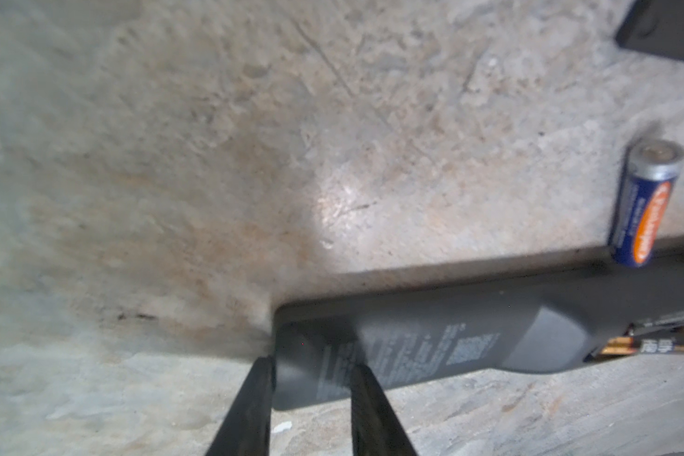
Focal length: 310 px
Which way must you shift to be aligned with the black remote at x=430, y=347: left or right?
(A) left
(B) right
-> (B) right
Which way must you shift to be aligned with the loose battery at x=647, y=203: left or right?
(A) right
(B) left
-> (A) right
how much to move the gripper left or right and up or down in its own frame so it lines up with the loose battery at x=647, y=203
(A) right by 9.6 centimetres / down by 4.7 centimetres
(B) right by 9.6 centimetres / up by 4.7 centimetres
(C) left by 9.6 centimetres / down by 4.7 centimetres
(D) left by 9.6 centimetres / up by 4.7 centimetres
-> (B) right by 9.6 centimetres / up by 4.7 centimetres
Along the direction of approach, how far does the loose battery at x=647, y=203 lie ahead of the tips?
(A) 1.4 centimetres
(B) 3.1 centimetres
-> (A) 1.4 centimetres
